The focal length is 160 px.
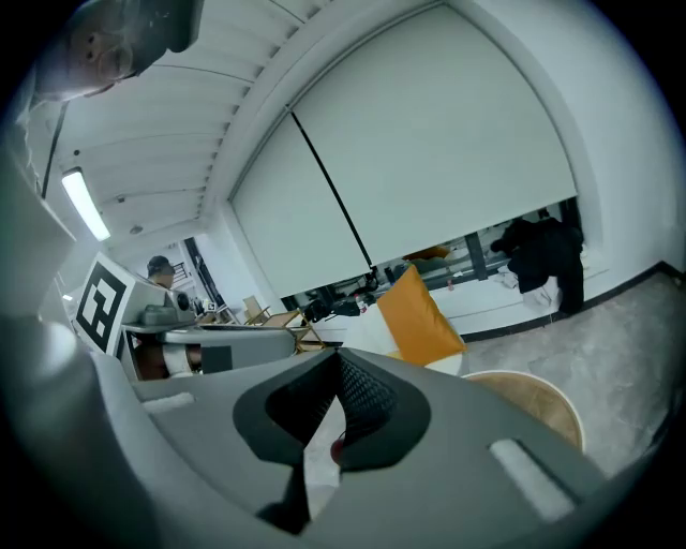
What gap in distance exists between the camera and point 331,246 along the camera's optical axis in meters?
1.614

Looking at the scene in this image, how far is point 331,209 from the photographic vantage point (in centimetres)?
145.9

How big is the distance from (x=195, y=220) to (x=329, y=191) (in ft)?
11.835

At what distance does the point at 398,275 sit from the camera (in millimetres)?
1864

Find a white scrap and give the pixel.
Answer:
(318, 463)

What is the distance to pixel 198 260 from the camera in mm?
3885

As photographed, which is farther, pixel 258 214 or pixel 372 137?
pixel 258 214

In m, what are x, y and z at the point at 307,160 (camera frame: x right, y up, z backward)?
(-0.322, 1.066, -1.396)

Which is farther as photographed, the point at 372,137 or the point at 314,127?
the point at 314,127

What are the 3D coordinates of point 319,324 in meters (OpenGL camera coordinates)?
(-0.248, -0.672, -1.926)

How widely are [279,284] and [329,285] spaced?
2.850ft

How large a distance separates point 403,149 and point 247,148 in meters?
1.946

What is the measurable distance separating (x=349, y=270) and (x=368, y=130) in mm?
1235

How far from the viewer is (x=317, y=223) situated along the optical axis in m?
1.606

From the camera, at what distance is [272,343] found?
0.108 metres

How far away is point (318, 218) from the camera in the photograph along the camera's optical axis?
5.161 ft

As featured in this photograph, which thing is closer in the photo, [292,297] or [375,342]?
[375,342]

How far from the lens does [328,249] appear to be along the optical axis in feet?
5.428
